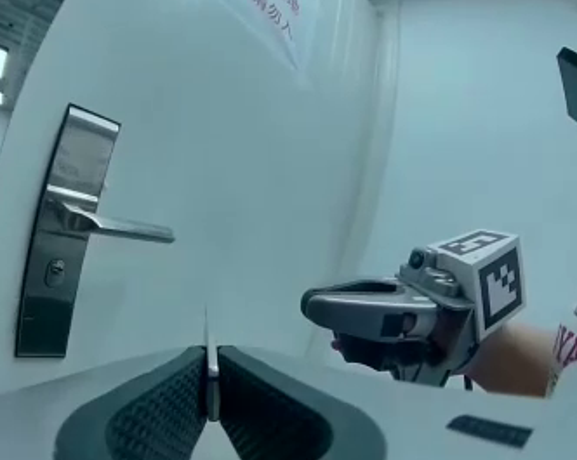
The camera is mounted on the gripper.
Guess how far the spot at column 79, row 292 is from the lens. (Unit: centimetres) 26.3cm.
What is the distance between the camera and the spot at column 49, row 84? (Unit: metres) 0.186m.
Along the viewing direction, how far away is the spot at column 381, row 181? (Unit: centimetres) 89.3cm.
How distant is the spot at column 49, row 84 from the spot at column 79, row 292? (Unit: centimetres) 26.6cm.
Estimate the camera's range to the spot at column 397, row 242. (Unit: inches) 33.6in.
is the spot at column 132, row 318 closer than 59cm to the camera Yes.
